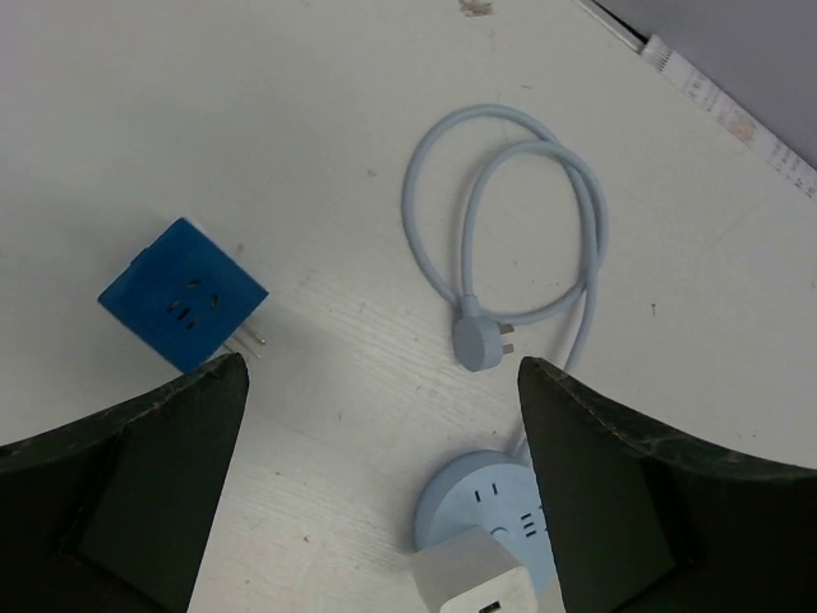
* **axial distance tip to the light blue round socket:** 29 millimetres
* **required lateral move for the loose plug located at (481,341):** right
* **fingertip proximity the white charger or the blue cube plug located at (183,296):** the blue cube plug
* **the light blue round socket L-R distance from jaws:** 62 millimetres to the right
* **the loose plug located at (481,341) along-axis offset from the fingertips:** 110 millimetres
